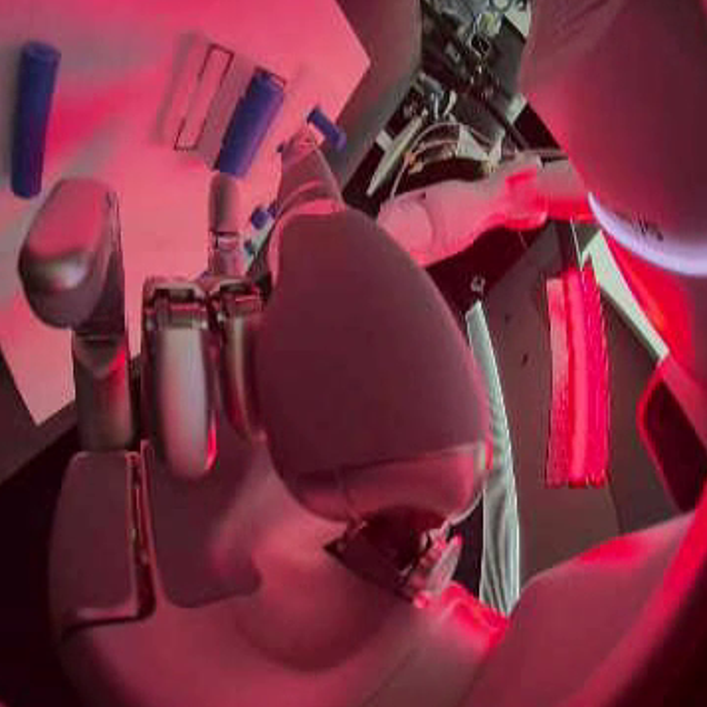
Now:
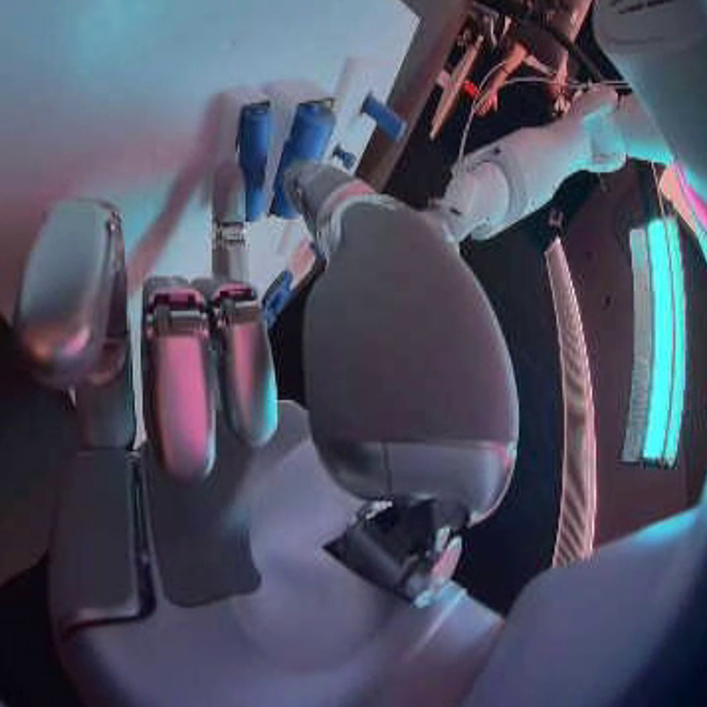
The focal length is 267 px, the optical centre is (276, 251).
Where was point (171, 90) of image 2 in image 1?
[161, 3]
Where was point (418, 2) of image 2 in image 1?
[372, 46]
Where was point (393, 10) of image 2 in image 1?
[348, 43]
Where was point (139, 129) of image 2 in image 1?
[127, 22]
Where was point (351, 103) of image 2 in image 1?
[300, 106]
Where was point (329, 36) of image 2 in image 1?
[291, 33]
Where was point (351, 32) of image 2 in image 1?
[310, 40]
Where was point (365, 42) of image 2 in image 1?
[320, 55]
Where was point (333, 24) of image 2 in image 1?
[296, 24]
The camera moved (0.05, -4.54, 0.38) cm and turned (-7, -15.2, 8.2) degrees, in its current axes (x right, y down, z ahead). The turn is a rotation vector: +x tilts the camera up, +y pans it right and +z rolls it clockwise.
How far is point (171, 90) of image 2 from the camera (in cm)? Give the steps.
In image 1: (161, 3)
Lens distortion: too large to triangulate
Depth ≈ 9.3 cm
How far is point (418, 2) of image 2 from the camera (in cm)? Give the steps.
In image 1: (372, 46)
Lens distortion: too large to triangulate
Depth ≈ 22.1 cm
